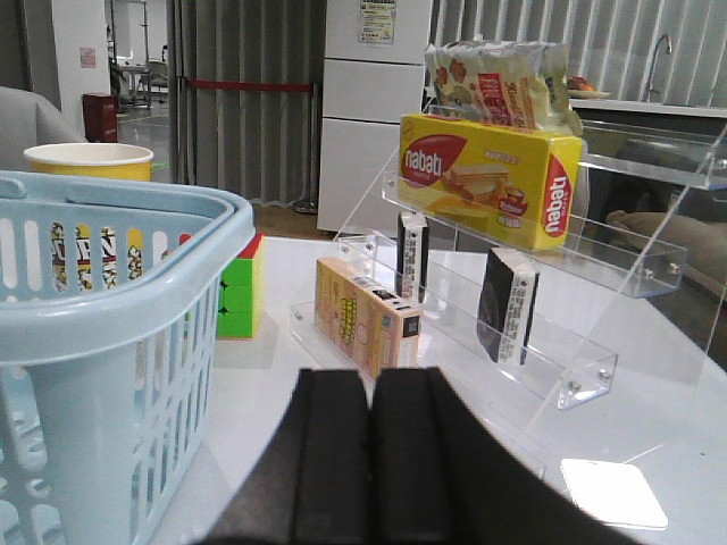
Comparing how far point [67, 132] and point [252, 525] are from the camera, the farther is point [67, 132].
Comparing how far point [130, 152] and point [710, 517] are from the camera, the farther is point [130, 152].
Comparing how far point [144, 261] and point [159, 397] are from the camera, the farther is point [144, 261].
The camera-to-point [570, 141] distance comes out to 17 inches.
